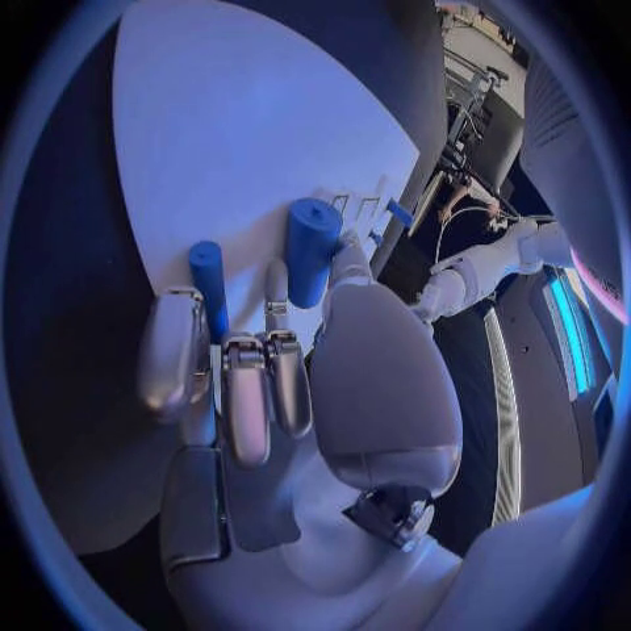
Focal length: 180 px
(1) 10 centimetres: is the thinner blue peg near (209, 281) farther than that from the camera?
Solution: No.
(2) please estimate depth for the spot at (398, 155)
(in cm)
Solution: Estimated at 17.6 centimetres.
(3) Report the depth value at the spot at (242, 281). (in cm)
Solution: The spot at (242, 281) sits about 10.7 centimetres away.
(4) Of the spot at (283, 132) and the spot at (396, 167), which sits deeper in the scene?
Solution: Farther: the spot at (396, 167)
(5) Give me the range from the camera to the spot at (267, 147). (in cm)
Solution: Roughly 6.7 centimetres.
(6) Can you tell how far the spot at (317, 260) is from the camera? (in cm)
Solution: Estimated at 10.9 centimetres.
